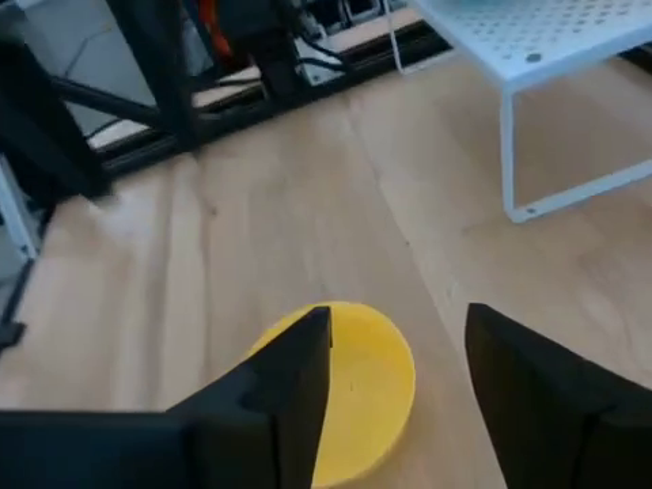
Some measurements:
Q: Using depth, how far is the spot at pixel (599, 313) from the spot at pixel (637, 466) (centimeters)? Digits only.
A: 28.5
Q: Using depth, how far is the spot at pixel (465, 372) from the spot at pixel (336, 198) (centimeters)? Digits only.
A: 22.6
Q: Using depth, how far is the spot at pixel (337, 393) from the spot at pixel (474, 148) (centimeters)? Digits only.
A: 27.9
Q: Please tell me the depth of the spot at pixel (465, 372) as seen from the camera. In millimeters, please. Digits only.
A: 292
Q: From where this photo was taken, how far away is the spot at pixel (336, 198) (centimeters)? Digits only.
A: 45.5
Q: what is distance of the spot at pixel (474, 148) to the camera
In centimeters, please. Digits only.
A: 43.9
